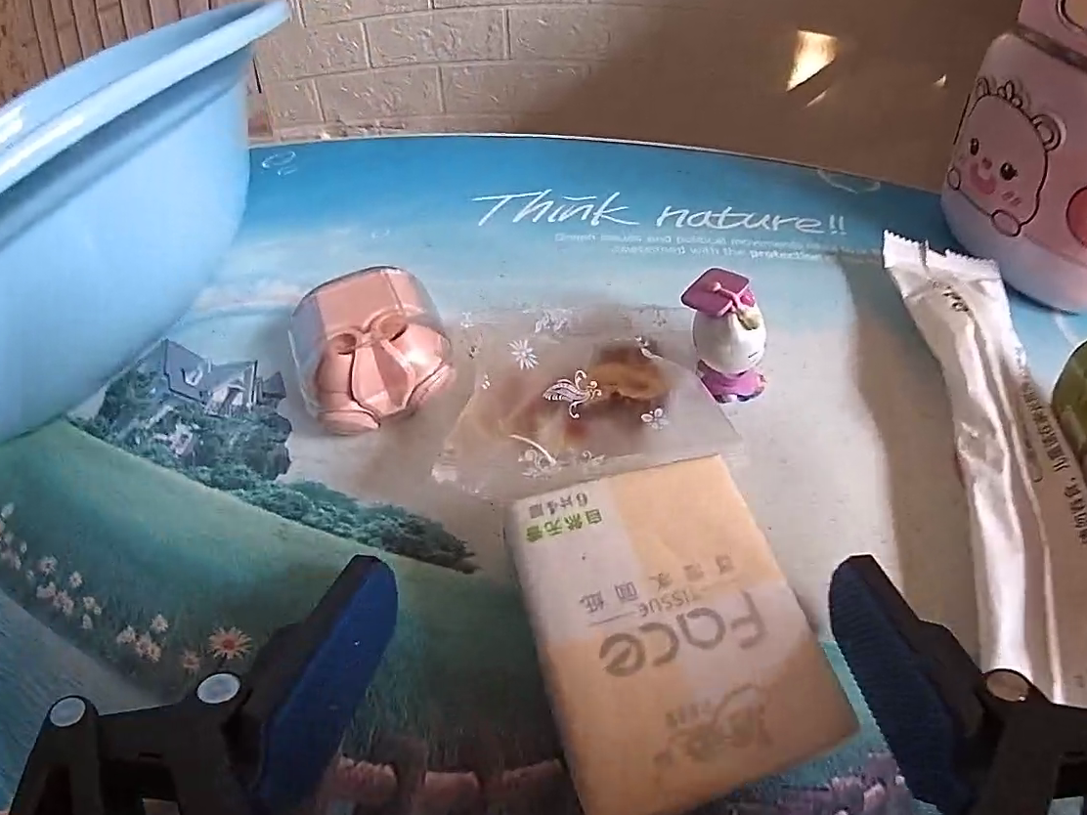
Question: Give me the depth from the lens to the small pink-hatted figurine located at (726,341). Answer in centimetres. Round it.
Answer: 14 cm

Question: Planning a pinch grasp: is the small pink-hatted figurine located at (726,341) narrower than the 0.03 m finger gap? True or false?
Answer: True

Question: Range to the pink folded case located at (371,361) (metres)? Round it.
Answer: 0.14 m

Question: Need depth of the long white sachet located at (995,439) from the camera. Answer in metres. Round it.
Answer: 0.13 m

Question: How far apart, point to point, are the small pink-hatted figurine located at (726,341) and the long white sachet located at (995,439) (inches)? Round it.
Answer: 3 in

